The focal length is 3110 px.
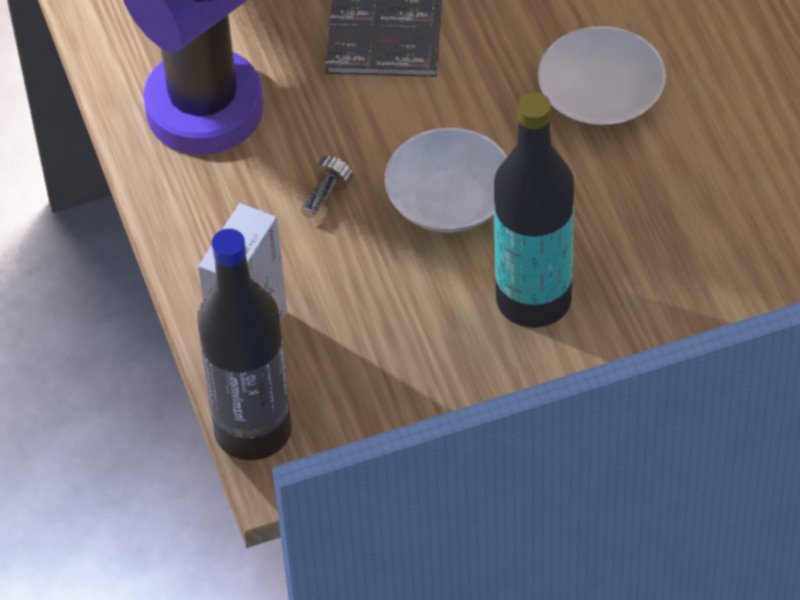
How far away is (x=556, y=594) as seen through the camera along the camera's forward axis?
2.77 m

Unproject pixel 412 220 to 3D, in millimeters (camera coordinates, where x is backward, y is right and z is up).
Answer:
(-3115, 13, 80)

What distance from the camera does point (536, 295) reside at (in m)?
3.03

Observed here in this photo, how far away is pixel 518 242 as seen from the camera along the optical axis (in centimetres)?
297.0

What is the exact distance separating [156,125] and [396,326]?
34.6 cm

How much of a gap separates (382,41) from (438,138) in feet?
0.52

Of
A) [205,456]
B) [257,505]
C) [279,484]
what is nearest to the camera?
[279,484]

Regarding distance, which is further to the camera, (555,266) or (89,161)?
(89,161)

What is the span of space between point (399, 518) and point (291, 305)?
567 millimetres

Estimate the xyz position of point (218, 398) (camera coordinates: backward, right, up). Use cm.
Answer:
(-292.8, -17.1, -9.3)

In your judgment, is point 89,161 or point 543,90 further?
point 89,161

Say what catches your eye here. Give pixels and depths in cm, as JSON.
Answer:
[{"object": "bowl", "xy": [601, 75], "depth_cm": 326.0}]

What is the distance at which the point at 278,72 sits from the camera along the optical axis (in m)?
3.28

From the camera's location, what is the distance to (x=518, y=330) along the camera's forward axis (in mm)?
3078

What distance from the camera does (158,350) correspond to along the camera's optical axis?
12.654 feet

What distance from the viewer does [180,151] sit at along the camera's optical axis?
321.9 cm

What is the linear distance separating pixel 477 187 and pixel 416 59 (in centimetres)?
17.8

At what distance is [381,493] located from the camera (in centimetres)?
253.6
